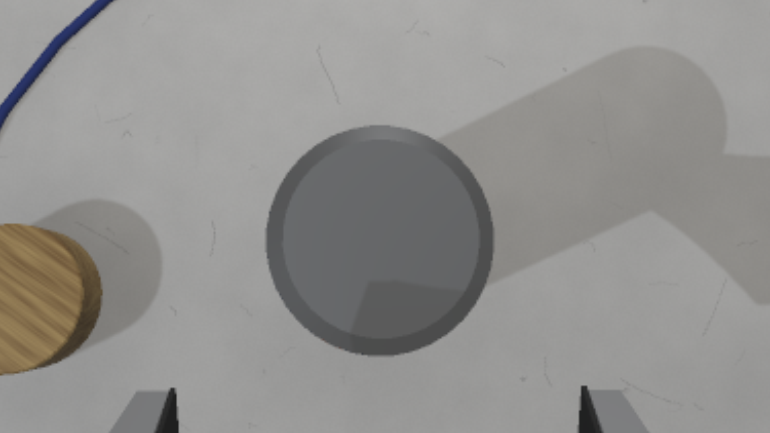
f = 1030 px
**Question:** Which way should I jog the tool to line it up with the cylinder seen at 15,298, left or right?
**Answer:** Left, that's it.

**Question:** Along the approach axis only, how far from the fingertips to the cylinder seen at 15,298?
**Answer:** 0.14 m in the pointing direction.

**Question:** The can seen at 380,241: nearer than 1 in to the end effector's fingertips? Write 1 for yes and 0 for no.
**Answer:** 0

